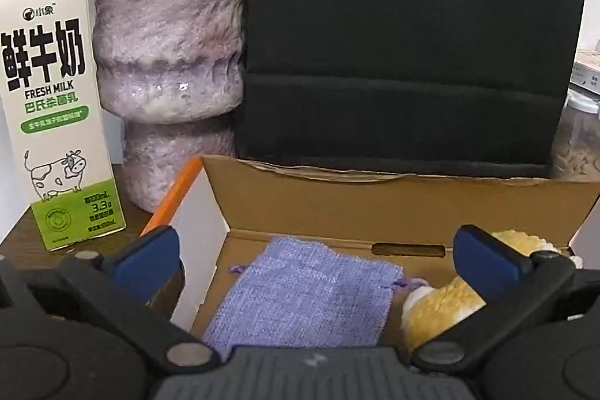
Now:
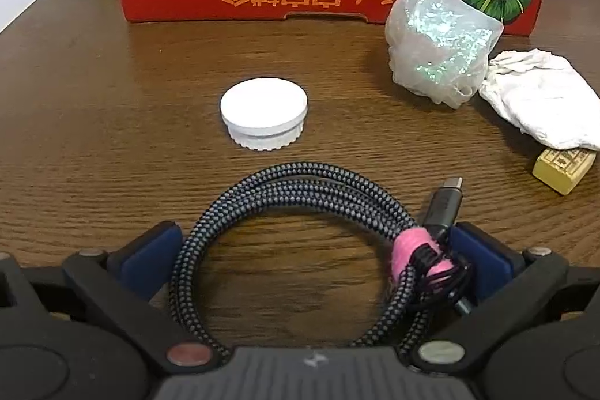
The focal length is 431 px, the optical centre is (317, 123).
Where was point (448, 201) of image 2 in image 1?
out of view
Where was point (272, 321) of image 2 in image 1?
out of view
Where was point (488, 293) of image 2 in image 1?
on the gripper
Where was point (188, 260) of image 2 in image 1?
out of view
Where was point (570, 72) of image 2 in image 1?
out of view
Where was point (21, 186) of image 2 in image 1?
out of view
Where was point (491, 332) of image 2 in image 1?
on the gripper
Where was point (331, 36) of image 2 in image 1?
out of view
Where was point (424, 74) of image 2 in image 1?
out of view
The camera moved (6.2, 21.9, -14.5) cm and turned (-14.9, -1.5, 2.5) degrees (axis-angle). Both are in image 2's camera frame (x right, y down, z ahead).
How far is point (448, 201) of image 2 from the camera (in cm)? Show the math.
Same point in image 1: out of view, so can't triangulate
Depth ≈ 15.3 cm
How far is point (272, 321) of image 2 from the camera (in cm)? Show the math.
Same point in image 1: out of view, so can't triangulate
Depth ≈ 13.1 cm
